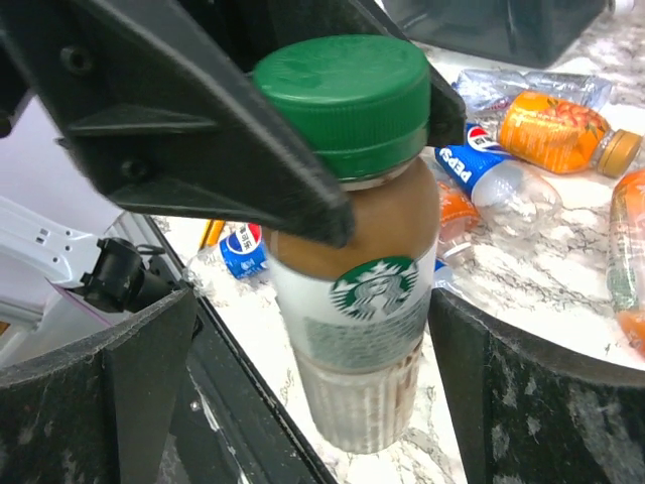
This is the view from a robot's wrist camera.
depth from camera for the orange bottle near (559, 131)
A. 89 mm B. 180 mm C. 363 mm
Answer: C
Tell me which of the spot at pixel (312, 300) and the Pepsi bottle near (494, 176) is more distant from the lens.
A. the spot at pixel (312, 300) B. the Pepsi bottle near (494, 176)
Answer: B
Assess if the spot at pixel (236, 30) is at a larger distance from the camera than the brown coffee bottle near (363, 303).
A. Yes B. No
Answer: A
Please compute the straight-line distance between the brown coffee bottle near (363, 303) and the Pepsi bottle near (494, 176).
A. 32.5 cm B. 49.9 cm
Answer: A
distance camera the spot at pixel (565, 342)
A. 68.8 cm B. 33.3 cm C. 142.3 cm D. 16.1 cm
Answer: B
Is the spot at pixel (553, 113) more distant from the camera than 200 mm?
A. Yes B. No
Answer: A
